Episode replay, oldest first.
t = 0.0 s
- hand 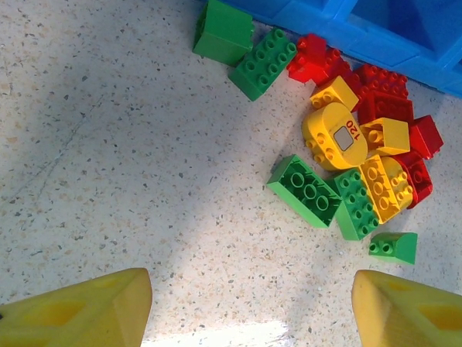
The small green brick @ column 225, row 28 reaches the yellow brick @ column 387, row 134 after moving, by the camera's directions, 157 mm to the right, 74 mm down and 65 mm forward.
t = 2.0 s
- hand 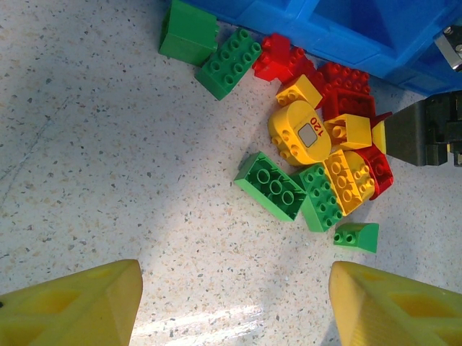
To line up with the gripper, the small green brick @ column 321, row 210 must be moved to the left in this image.
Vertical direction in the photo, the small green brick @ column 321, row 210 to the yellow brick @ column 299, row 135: up.
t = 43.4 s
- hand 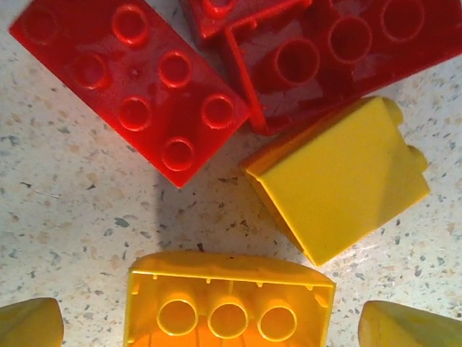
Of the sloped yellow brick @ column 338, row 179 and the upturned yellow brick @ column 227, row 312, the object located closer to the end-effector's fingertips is the upturned yellow brick.
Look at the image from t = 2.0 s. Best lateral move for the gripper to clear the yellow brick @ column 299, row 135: left.
